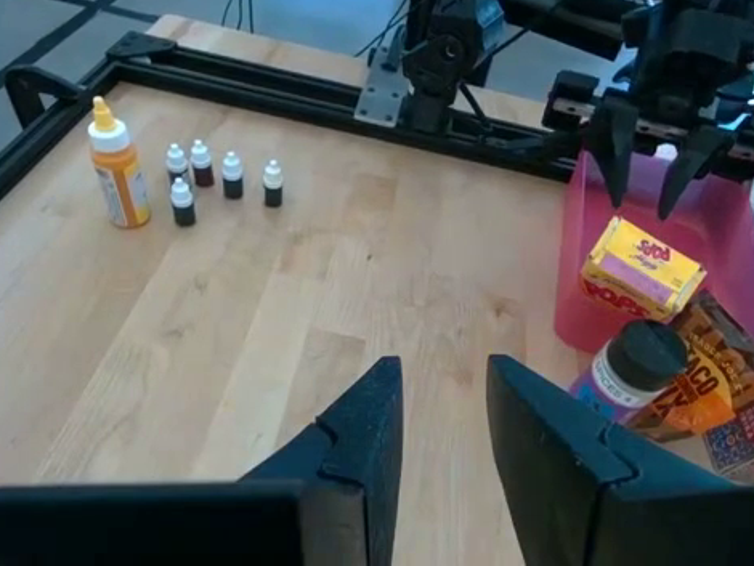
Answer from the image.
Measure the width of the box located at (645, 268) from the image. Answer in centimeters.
7.5 cm.
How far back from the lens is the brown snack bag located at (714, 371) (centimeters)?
35.8 cm.
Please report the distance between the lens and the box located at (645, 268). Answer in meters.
0.379 m.
